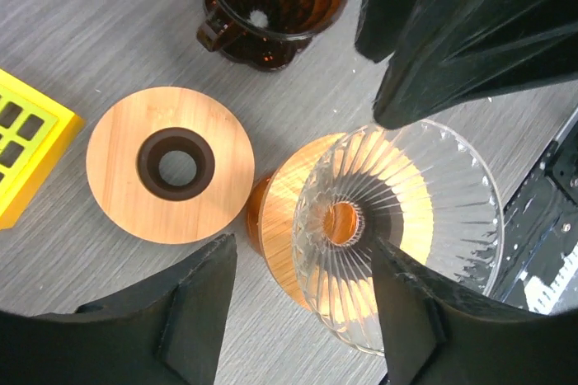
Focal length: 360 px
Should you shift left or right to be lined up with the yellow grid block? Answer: left
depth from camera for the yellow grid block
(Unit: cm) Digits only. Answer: 23.6
